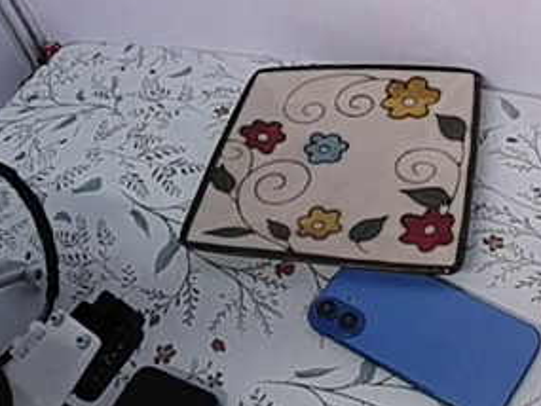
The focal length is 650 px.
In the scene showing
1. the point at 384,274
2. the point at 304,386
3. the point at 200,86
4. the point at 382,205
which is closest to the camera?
the point at 304,386

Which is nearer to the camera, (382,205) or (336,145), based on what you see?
(382,205)

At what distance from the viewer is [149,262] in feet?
1.643

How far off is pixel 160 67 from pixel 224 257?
0.949ft

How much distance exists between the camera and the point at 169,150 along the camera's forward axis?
58.5cm

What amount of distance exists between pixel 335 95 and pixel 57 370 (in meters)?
0.358

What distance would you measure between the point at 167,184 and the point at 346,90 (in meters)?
0.177

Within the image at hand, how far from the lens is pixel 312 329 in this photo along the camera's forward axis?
42.7cm

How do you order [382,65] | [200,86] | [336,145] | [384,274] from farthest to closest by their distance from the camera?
[200,86] → [382,65] → [336,145] → [384,274]

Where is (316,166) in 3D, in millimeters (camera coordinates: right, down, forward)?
(36, -29, 514)

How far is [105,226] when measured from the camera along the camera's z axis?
540 millimetres

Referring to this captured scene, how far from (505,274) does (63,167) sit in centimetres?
41.7

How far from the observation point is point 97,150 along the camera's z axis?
2.015 ft

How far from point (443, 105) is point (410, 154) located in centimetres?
6.1

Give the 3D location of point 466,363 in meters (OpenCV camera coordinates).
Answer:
(0.121, 0.095, 0.376)

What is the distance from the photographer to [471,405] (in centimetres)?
35.7

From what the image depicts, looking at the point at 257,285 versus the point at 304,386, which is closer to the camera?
the point at 304,386

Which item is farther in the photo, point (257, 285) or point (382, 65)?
point (382, 65)

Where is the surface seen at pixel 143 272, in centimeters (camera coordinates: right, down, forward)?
(-9.9, 5.4, 49.4)

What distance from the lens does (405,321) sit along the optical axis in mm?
407

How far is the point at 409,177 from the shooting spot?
1.585 feet

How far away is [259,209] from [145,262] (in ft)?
0.325

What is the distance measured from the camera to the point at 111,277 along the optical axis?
499mm
